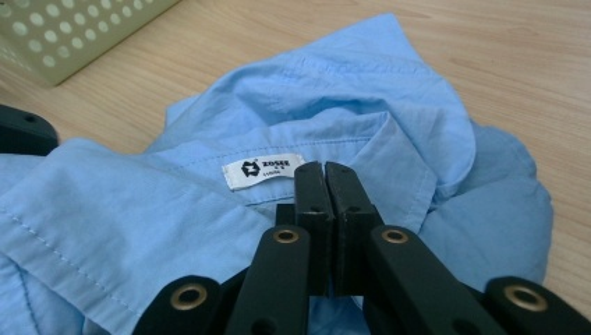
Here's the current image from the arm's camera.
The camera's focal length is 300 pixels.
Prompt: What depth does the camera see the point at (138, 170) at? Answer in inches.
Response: 4.6

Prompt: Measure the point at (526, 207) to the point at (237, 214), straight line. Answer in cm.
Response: 10.6

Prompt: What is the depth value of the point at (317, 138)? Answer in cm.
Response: 15.4

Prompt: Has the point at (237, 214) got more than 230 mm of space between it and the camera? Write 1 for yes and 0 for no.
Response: 0

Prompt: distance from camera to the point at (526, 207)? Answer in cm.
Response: 11.1

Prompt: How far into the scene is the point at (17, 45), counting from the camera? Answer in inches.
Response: 9.8

